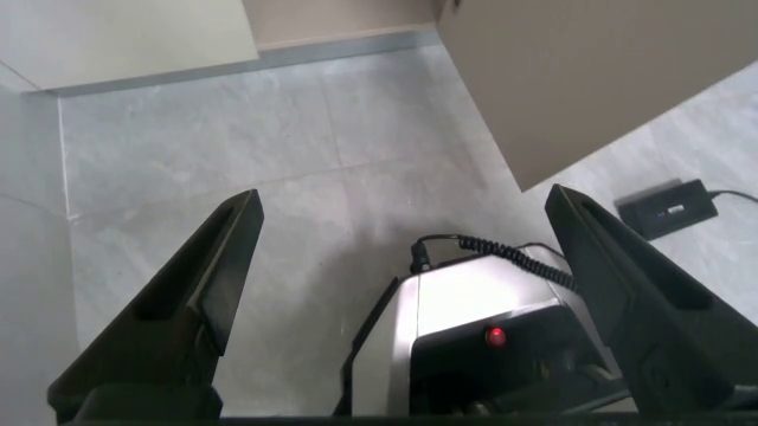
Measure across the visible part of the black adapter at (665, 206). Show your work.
Actual span ≈ 9.6 cm
Endpoints: (660, 190), (674, 230)
Span in pixels = sqrt((674 - 660)^2 + (230 - 190)^2) = 42 px
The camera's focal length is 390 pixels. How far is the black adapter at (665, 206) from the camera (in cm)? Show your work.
Depth = focal length * actual span / span in pixels = 390 * 9.6 / 42 = 89.1 cm
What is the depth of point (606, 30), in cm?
45.0
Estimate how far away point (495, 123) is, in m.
0.76
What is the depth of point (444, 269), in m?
0.57
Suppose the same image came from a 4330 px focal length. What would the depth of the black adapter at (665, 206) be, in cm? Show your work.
Depth = focal length * actual span / span in pixels = 4330 * 9.6 / 42 = 989.7 cm
